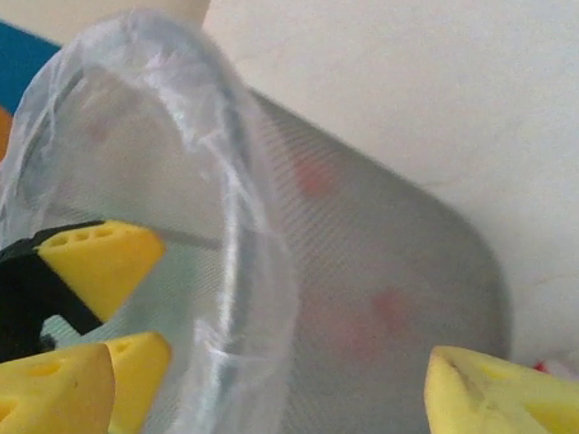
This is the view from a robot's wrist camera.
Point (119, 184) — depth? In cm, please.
about 33.9 cm
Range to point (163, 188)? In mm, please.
about 349 mm
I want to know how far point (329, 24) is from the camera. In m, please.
about 0.554 m
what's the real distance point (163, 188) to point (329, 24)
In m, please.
about 0.312 m
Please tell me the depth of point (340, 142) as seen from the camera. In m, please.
about 0.274 m
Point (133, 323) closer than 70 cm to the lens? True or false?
true
